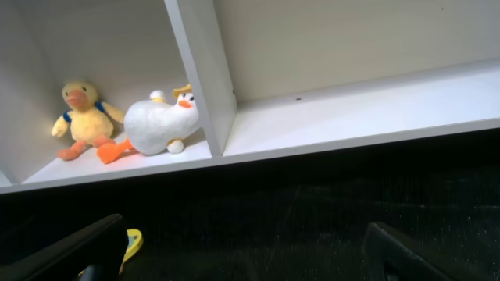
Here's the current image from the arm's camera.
In normalised coordinates running from -1 at the left edge to +1 at the right edge, is the yellow duck plush at 89,121's horizontal coordinate positive or negative? Negative
Would a rightward sideways sweep of the gripper, in the camera's view, be the direction that could clip the yellow duck plush at 89,121? No
Scanning the photo from its right edge to its left, does the centre come before or after the white duck plush at 160,123? Before
